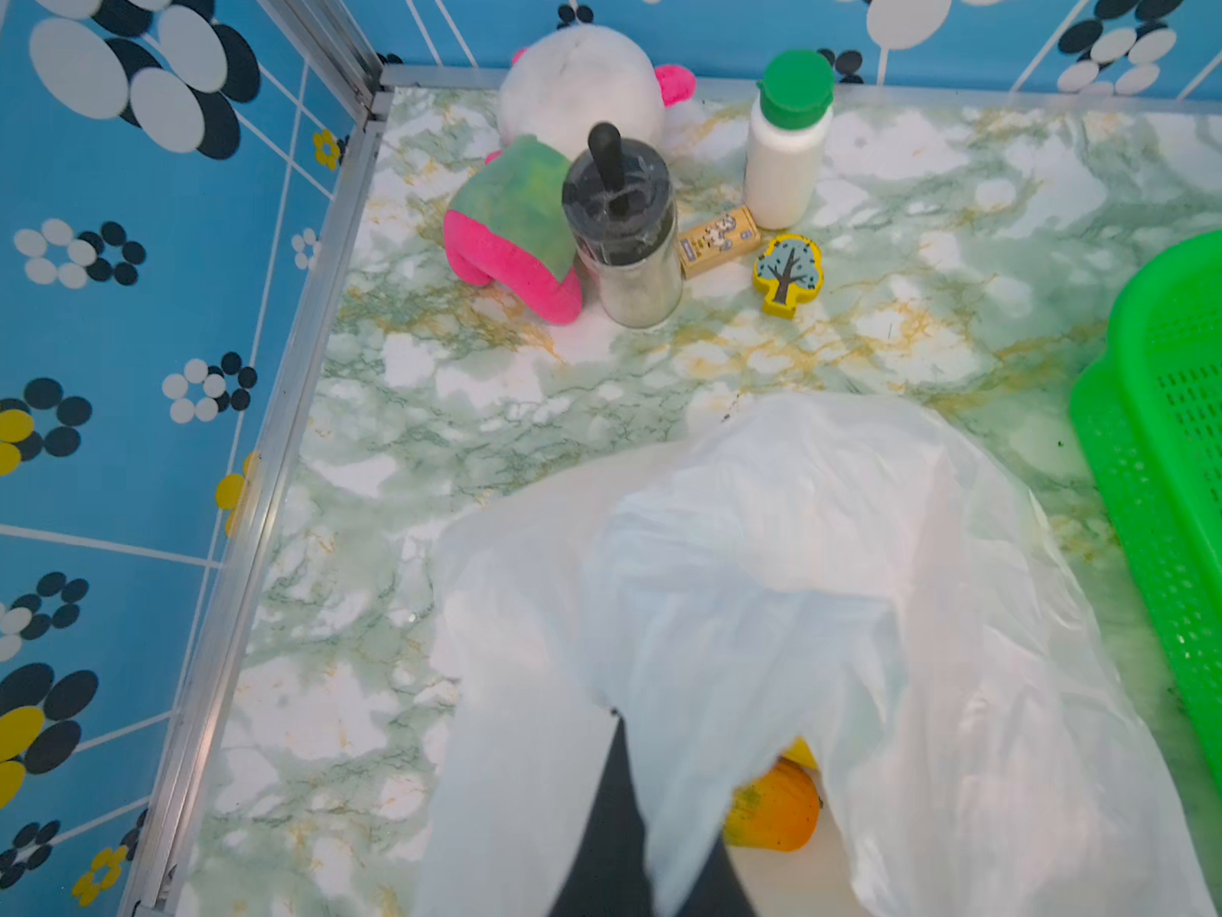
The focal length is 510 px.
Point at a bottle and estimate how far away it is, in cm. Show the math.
Position in the image: (792, 116)
Edges: (749, 129), (823, 149)
Size in pixels = sqrt((823 - 749)**2 + (149 - 129)**2) = 77 px
True size ~ 4.6 cm
Distance from the camera = focal length * true size / size in pixels = 510 * 4.6 / 77 = 30.5 cm
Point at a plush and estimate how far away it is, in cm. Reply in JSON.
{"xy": [582, 78], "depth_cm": 33.8}
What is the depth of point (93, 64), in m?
0.31
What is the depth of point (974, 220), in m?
0.38
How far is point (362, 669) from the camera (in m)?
0.35
